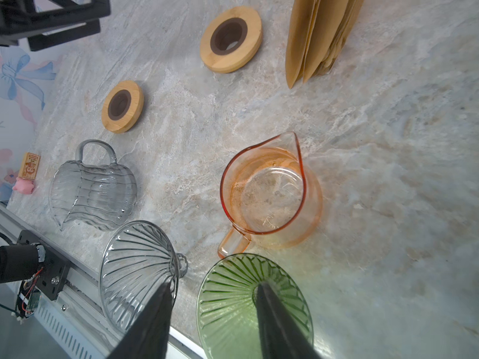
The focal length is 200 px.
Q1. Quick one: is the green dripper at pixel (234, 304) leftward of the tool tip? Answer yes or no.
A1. No.

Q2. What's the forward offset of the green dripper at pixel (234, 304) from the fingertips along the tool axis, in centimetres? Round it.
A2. Around 7 centimetres.

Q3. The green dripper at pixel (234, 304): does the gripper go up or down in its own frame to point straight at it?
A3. Down.

